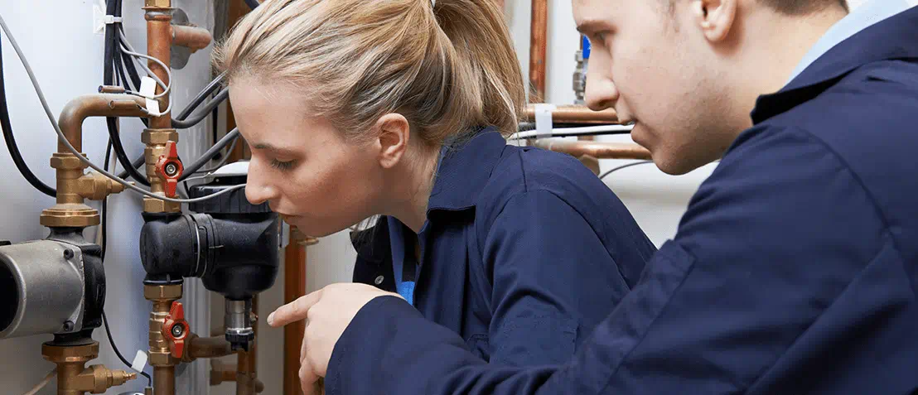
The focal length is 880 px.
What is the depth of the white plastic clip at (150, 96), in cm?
128.4
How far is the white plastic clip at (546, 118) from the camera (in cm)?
172.9
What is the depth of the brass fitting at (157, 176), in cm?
130.9
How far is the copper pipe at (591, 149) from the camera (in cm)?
202.9
